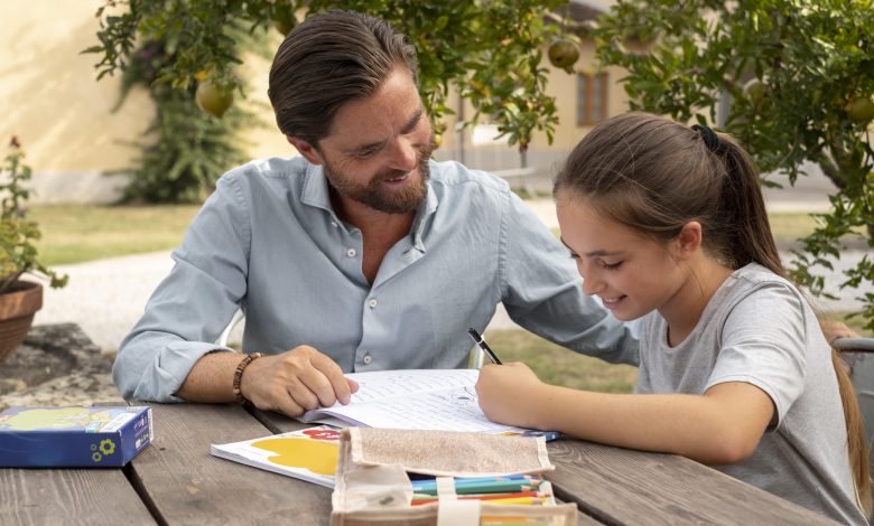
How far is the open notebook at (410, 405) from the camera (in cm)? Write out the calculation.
Edges: (300, 420), (520, 429)
True span parallel to the image plane ≈ 34.0 cm
Span in the image = √((520 - 300)² + (429 - 420)²) = 220 px
Focal length ≈ 1070 px
Distance = focal length × true span / span in the image = 1070 × 34.0 / 220 = 165.4 cm
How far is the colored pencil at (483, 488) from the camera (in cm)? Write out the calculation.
Edges: (413, 488), (538, 487)
True span parallel to the image plane ≈ 13.9 cm
Span in the image = √((538 - 413)² + (488 - 487)²) = 125 px
Distance = focal length × true span / span in the image = 1070 × 13.9 / 125 = 119.0 cm
